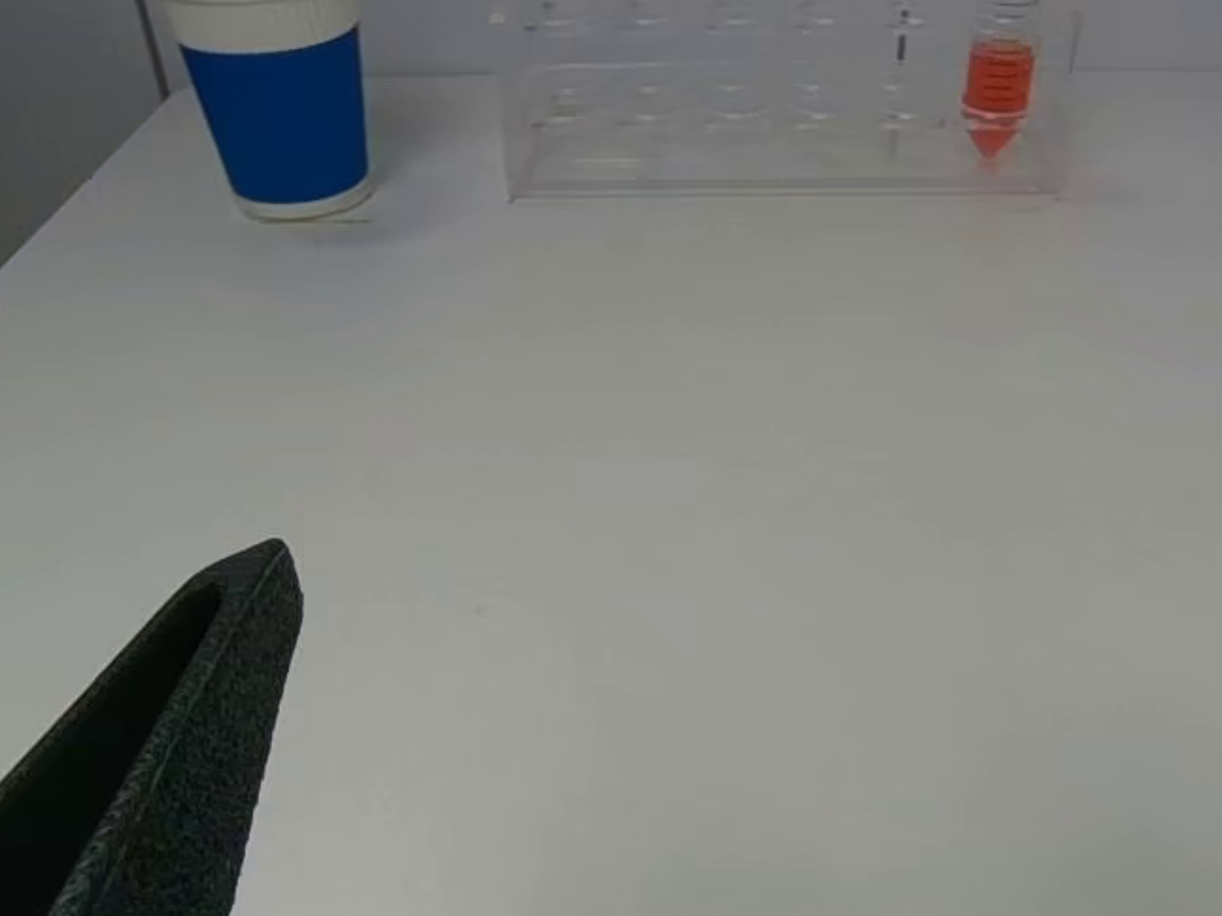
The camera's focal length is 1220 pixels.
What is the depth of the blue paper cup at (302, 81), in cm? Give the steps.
Physical size ≈ 6.4 cm
Endpoints: (198, 91), (361, 76)
Apparent size = √((361 - 198)² + (91 - 76)²) = 164 px
Distance = focal length × physical size / apparent size = 1220 × 6.4 / 164 = 47.6 cm
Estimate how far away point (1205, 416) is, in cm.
38.9
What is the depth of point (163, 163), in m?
0.576
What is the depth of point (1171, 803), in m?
0.269
